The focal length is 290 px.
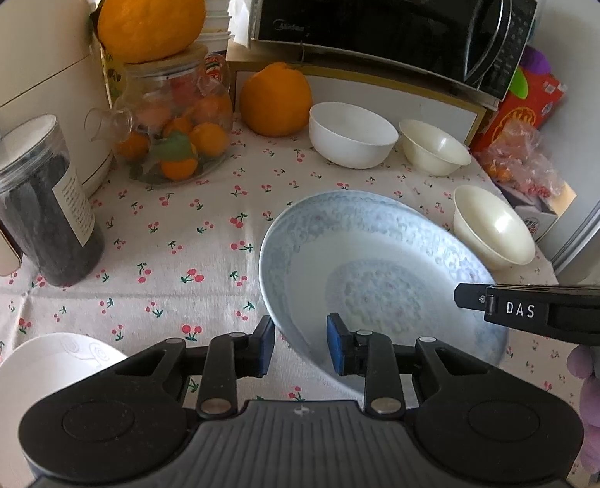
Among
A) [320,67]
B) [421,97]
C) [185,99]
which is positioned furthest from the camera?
[421,97]

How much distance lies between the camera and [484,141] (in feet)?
1.98

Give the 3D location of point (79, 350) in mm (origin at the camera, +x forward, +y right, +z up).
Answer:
(130, -136, -64)

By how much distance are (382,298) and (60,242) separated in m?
0.24

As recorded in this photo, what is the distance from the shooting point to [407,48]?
323mm

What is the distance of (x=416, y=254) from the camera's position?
220 mm

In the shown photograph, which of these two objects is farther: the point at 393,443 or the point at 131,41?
the point at 131,41

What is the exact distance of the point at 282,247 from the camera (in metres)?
0.19

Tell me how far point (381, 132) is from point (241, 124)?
0.602 ft

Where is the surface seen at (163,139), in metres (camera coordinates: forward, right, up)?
(0.236, -0.127, 0.099)

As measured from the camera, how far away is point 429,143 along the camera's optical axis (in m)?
0.39

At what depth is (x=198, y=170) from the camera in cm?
27.2

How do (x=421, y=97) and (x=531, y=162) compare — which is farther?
(x=531, y=162)

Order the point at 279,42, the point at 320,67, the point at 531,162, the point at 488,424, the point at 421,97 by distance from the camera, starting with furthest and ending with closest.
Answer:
the point at 531,162
the point at 421,97
the point at 320,67
the point at 279,42
the point at 488,424

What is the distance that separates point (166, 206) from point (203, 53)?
14.8 centimetres

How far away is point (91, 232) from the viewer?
0.18 metres

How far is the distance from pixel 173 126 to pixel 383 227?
0.21m

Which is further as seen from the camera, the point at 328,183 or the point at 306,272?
the point at 328,183

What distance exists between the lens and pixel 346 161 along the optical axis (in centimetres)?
31.2

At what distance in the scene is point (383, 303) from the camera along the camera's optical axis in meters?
0.19

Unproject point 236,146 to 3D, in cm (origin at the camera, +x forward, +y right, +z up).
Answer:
(32.0, -7.4, 11.5)

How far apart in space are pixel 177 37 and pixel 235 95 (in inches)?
8.86

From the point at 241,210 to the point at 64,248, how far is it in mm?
156
